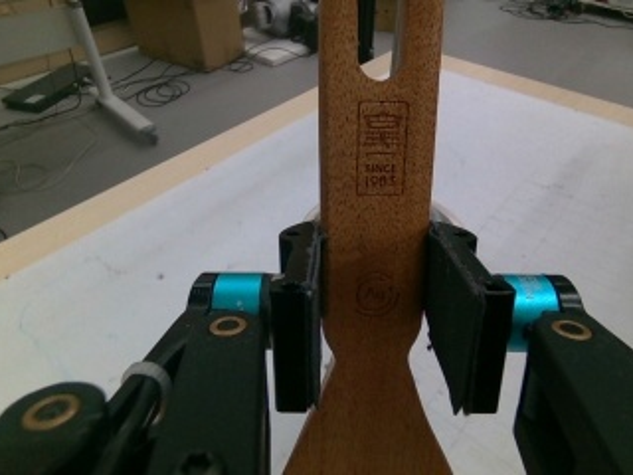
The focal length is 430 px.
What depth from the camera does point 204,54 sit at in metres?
2.133

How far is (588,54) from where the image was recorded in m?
2.442

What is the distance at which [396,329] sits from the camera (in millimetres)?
94

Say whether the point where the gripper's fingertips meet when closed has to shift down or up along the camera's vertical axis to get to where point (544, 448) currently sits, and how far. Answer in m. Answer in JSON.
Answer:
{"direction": "down", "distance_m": 0.026}

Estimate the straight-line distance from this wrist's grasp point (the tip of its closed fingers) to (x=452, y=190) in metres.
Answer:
0.332

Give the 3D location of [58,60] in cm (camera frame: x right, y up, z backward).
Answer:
(-129.0, 88.7, -216.7)

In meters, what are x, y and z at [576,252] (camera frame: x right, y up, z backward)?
(0.220, -0.013, -0.353)

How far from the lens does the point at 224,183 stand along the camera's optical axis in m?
0.432

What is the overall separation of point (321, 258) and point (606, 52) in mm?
3127

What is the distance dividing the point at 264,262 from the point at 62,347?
0.495ft

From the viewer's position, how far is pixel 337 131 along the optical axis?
0.088 m

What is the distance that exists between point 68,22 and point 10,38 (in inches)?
8.01

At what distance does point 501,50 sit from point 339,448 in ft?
9.408

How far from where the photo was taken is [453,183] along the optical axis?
0.427 m

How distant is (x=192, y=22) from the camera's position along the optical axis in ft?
6.658

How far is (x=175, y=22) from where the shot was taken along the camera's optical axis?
2090 mm

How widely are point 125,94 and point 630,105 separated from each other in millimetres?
2374

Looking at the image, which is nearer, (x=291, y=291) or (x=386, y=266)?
(x=291, y=291)

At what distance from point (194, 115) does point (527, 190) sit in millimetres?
1678

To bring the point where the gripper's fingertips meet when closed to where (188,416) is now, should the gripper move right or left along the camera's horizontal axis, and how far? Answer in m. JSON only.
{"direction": "left", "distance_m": 0.030}

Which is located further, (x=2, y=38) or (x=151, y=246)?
(x=2, y=38)

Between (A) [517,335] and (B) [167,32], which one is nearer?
(A) [517,335]

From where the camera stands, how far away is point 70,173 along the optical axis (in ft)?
5.083

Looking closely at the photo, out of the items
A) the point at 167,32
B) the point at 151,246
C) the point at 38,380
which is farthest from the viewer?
the point at 167,32

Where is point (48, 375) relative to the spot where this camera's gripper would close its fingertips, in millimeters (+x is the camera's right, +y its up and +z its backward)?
(-186, -82, -166)

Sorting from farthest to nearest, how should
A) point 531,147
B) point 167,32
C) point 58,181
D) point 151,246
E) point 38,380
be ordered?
point 167,32, point 58,181, point 531,147, point 151,246, point 38,380

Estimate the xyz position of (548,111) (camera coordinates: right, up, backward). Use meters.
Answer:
(0.300, 0.162, -0.540)
